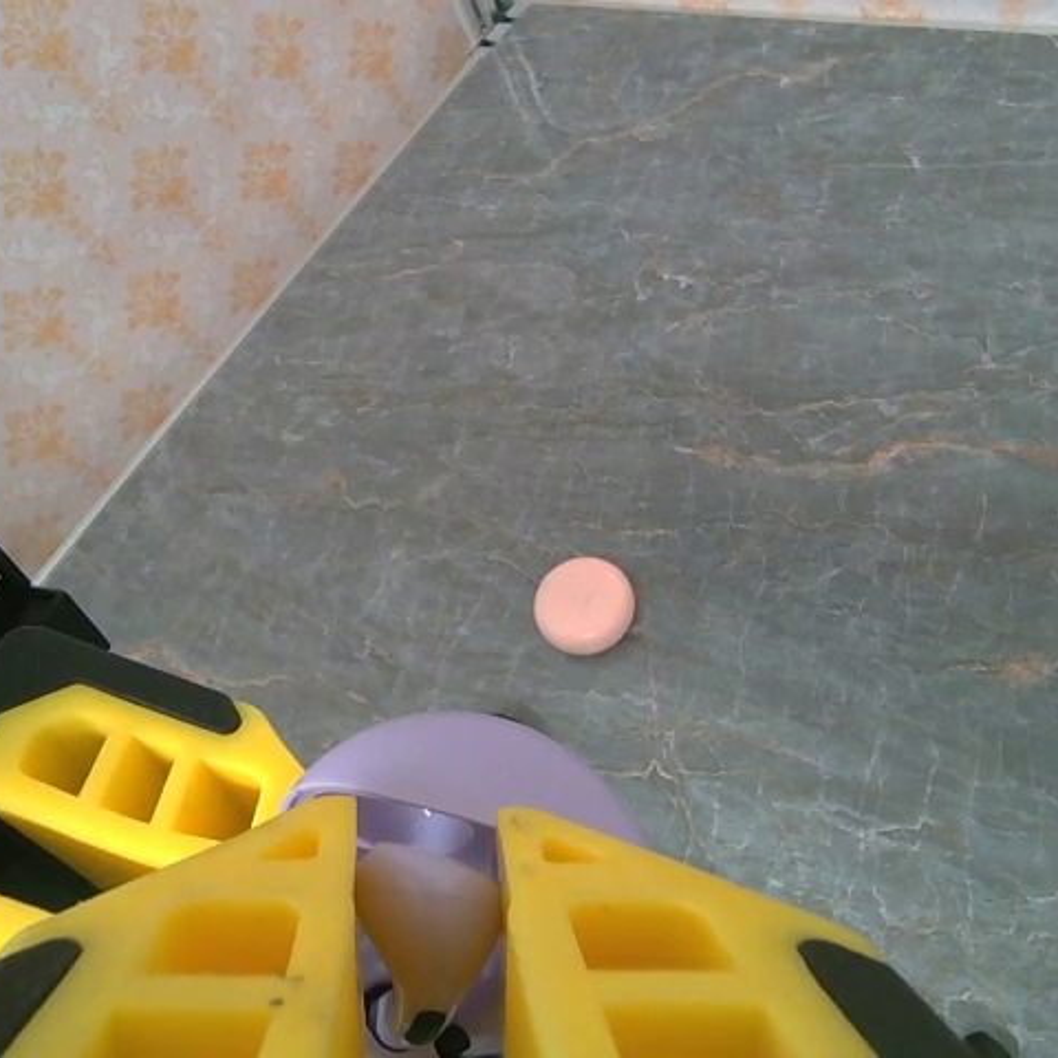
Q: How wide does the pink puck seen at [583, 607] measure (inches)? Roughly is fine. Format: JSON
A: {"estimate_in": 2}
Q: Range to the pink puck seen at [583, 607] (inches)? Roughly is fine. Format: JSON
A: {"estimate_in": 16}
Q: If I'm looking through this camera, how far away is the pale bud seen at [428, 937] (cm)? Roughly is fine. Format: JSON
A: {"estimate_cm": 8}
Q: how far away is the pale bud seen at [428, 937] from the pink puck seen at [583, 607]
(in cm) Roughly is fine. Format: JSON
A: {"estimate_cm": 34}
